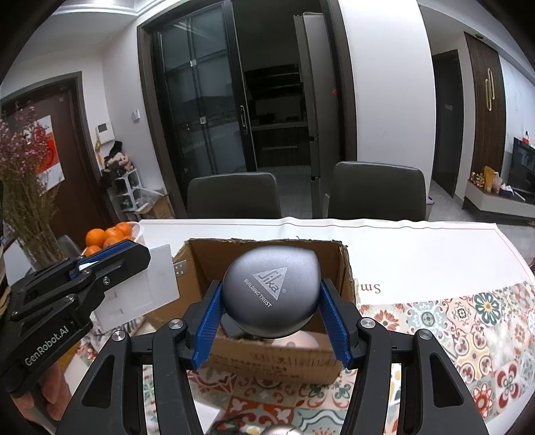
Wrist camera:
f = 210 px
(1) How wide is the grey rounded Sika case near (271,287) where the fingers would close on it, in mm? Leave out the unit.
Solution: 50
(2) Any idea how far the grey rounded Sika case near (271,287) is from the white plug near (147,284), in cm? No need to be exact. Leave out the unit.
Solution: 10
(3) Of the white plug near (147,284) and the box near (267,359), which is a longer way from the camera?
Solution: box
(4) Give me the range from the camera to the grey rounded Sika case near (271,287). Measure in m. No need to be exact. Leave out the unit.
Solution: 0.10
